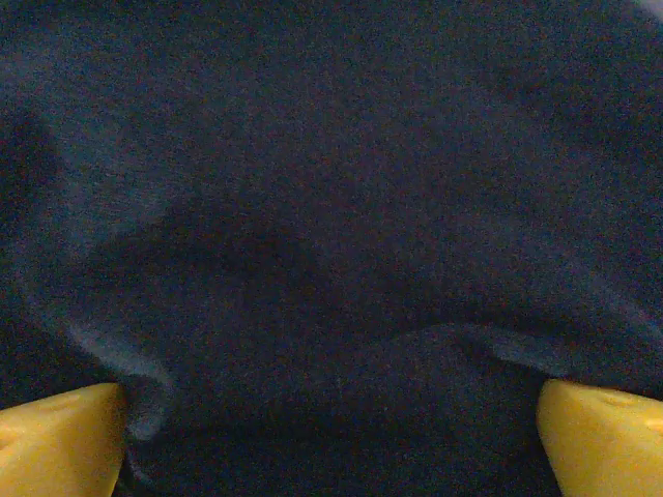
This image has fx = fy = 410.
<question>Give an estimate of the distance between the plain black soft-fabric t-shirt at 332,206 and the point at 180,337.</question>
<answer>48 millimetres</answer>
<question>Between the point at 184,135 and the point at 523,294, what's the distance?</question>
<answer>95 millimetres</answer>
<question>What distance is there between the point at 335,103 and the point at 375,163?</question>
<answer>20 millimetres</answer>
